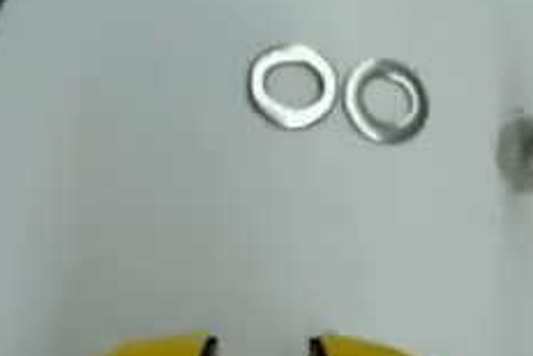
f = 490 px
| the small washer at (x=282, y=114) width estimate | 34 millimeters. |
